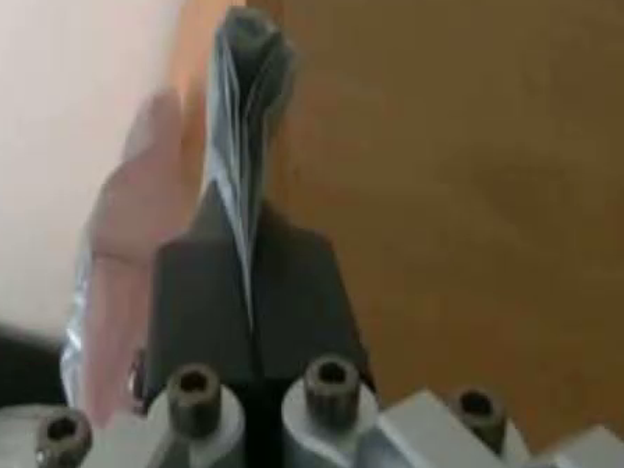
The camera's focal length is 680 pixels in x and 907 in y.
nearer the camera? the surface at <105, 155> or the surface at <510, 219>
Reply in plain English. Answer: Out of the surface at <105, 155> and the surface at <510, 219>, closest to the camera is the surface at <510, 219>.
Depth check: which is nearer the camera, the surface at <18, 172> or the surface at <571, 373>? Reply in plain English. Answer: Comparing how far the surface at <18, 172> and the surface at <571, 373> are from the camera, the nearer is the surface at <571, 373>.
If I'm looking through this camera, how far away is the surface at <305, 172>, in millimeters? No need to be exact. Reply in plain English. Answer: The depth of the surface at <305, 172> is 194 millimetres.
